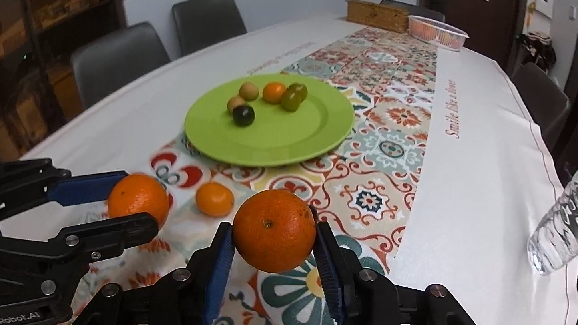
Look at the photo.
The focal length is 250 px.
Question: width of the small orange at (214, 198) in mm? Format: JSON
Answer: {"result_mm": 35}

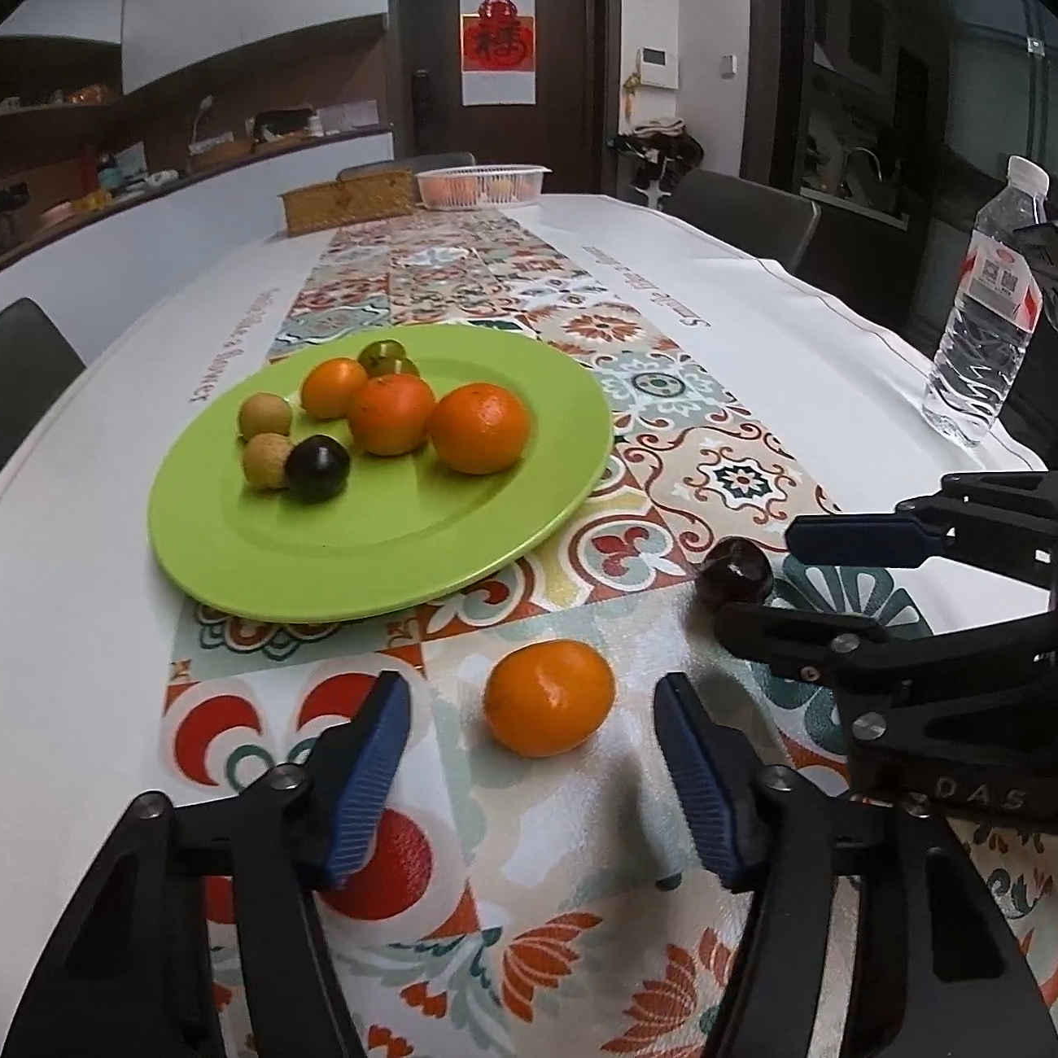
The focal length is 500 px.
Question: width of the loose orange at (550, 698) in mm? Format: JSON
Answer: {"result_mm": 35}

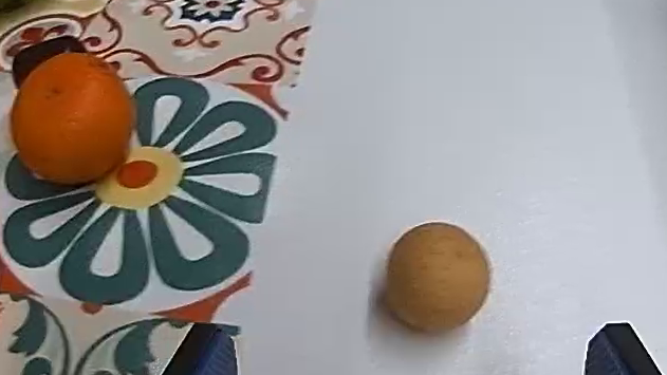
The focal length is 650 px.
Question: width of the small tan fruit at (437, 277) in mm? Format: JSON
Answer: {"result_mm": 26}

